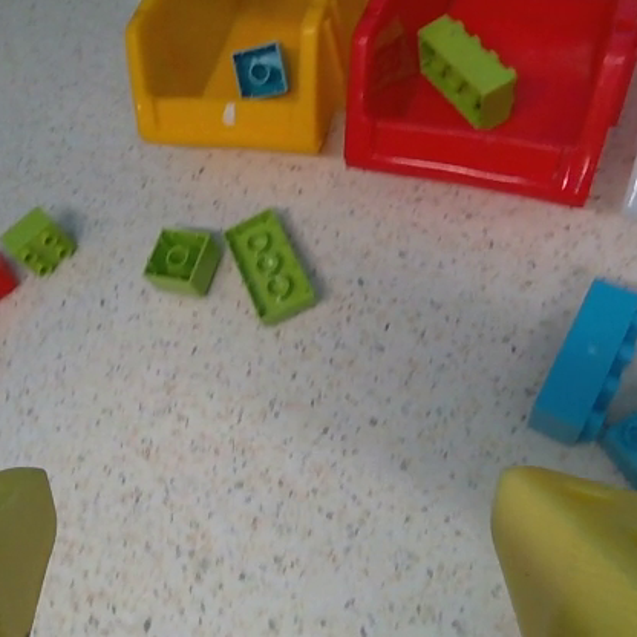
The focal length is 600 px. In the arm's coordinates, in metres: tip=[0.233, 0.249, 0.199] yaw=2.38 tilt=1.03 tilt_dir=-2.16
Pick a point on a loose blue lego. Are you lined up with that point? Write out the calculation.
Loose blue lego: pixel (590, 359)
Going straight down, the gripper lands at: (401, 583)
Offset right in the picture: about 0.087 m
Offset up in the picture: about 0.075 m
Picture right, in the arm's axes = (cos(yaw), sin(yaw)) = (cos(2.38), sin(2.38)) = (-0.724, 0.690)
Picture up, in the arm's axes = (-sin(yaw), cos(yaw)) = (-0.690, -0.724)
Move = offset right * picture right + offset up * picture up = 0.087 * (-0.724, 0.690) + 0.075 * (-0.690, -0.724) = (-0.115, 0.006) m
Goal = tip + move = (0.233, 0.249) + (-0.115, 0.006) = (0.118, 0.255) m
Distance to move = sqrt((-0.115)^2 + 0.006^2) = 0.115 m
Lined up (within 0.02 m)? 0.115 >= 0.02, so no
